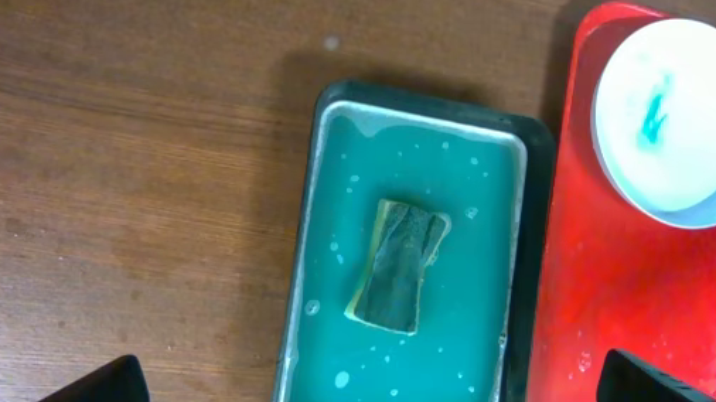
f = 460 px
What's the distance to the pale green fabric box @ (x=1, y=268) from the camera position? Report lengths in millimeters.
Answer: Can't see any pale green fabric box
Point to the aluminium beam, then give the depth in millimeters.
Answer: Not in the image
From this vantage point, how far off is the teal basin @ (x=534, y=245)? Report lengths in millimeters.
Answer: 363 mm
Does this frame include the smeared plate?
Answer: Yes
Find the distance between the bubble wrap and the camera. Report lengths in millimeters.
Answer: Not in the image
